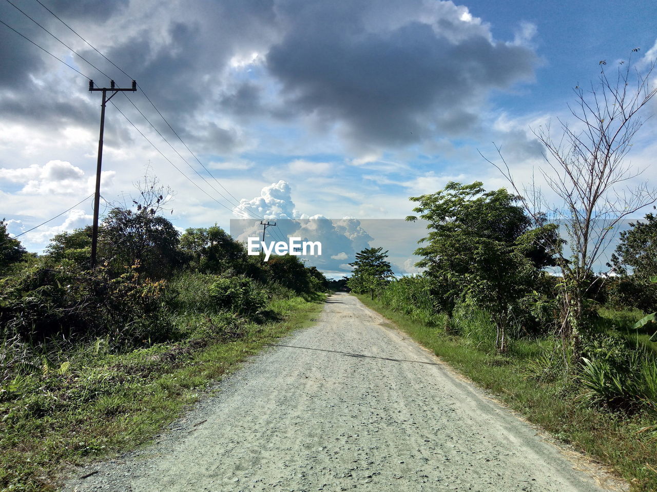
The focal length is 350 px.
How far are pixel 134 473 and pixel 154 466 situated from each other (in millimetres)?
152

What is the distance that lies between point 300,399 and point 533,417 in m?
2.87

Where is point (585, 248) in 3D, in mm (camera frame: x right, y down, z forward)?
(4079, 37, 5621)

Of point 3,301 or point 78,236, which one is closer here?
point 3,301

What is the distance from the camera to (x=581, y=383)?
499 centimetres

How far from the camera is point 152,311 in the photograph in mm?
8797

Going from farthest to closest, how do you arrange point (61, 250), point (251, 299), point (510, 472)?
point (61, 250) > point (251, 299) > point (510, 472)

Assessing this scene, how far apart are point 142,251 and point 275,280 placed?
13.5 metres

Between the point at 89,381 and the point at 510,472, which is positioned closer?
the point at 510,472

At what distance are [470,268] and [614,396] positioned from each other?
4.29 meters

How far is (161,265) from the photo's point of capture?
21047mm

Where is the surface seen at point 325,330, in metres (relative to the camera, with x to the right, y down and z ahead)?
(-0.09, 2.85, 11.90)

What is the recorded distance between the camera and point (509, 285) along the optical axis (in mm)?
8141

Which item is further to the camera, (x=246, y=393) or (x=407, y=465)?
(x=246, y=393)

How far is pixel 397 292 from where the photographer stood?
801 inches

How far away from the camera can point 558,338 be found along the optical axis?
237 inches

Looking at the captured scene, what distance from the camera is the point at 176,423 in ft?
12.6

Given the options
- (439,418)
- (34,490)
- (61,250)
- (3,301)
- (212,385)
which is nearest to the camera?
(34,490)

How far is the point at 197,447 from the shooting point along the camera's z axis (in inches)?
128

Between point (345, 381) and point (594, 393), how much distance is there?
334 cm

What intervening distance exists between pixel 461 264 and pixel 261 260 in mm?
25573

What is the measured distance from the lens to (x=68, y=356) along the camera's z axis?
6324mm

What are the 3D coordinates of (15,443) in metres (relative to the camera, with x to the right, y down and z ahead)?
(-2.88, 1.82, 3.25)
